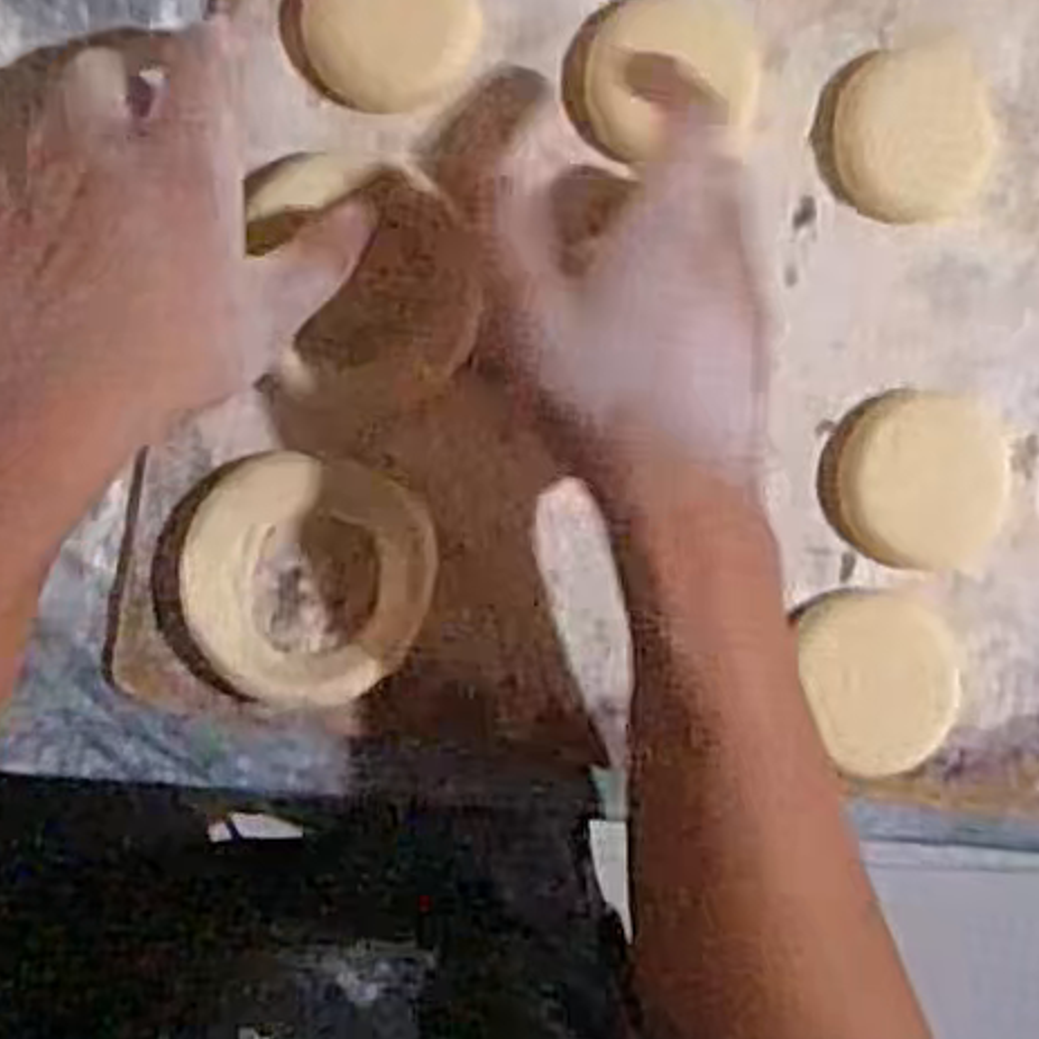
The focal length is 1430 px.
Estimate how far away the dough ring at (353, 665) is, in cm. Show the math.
Endpoints: (174, 580), (435, 580)
Physical size ≈ 8.6 cm
Apparent size = 435 - 174 = 261 px
Distance = focal length · physical size / apparent size = 1430 · 8.6 / 261 = 47.1 cm
